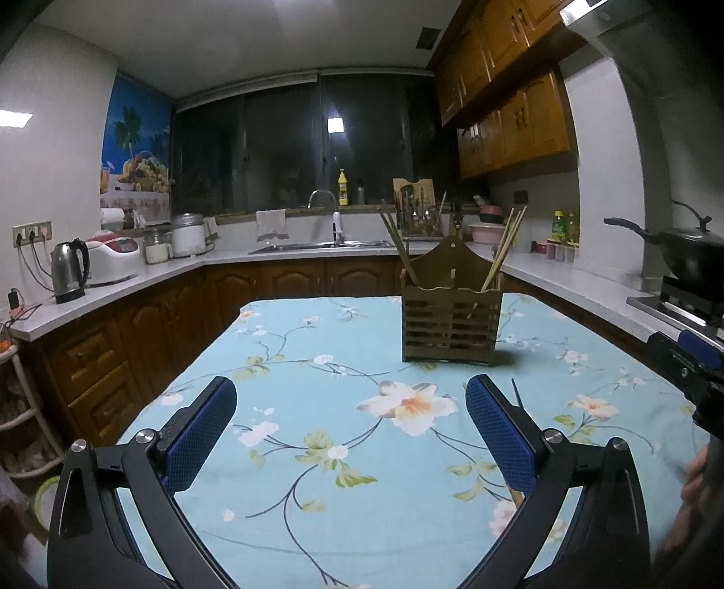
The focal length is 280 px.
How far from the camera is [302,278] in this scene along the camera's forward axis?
144.7 cm

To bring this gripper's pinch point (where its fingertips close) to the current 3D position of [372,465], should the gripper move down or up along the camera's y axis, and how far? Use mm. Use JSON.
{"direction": "down", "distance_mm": 117}

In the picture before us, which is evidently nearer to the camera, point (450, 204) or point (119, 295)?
point (119, 295)

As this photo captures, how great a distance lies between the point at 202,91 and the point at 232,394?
9.025 ft

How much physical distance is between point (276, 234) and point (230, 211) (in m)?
0.516

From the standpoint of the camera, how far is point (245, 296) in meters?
1.479

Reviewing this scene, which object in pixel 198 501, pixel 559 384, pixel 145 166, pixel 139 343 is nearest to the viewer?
pixel 198 501

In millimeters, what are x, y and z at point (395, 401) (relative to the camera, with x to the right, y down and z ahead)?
(56, 124, 314)

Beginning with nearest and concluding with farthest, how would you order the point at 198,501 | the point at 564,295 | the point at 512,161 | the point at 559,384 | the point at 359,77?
the point at 198,501, the point at 559,384, the point at 564,295, the point at 512,161, the point at 359,77

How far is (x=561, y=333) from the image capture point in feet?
1.436

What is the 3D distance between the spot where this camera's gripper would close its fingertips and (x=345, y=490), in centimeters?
14.0

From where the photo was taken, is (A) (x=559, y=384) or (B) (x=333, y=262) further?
(B) (x=333, y=262)

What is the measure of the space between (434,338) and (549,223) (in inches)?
54.62

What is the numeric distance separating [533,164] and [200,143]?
245.7 centimetres

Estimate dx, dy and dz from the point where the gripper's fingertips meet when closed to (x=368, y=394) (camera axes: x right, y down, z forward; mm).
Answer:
(24, 85, 200)

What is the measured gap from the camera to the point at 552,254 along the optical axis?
39.40 inches

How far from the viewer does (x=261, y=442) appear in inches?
9.72

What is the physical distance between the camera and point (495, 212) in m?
1.605

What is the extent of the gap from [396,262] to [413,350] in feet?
3.450

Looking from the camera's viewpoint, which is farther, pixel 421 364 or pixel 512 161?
pixel 512 161

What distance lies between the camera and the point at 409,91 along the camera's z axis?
1771 mm

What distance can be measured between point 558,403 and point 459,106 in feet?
5.952

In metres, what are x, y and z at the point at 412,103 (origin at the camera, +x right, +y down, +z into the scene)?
(0.505, -1.543, 1.801)

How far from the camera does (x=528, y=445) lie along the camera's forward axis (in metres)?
0.061

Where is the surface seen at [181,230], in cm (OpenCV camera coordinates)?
(-111.4, -44.5, 159.0)

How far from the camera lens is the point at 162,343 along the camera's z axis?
3.453 feet

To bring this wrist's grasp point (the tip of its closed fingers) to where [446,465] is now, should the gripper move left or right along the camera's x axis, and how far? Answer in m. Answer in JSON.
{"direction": "right", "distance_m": 0.089}
